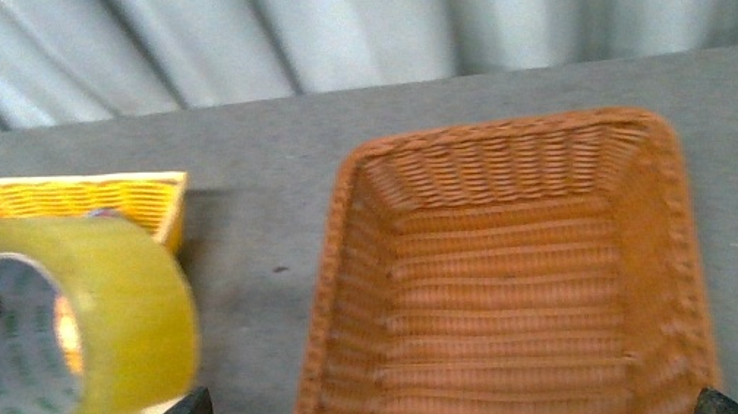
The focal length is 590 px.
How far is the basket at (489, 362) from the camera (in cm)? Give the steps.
True size: about 24.0 cm
Edges: (305, 362), (715, 362)
Size in the image = 715 - 305 = 410 px
Distance = focal length * true size / size in the image = 590 * 24.0 / 410 = 34.5 cm
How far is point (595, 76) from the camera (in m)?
0.53
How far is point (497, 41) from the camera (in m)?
0.55
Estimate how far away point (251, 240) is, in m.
0.54
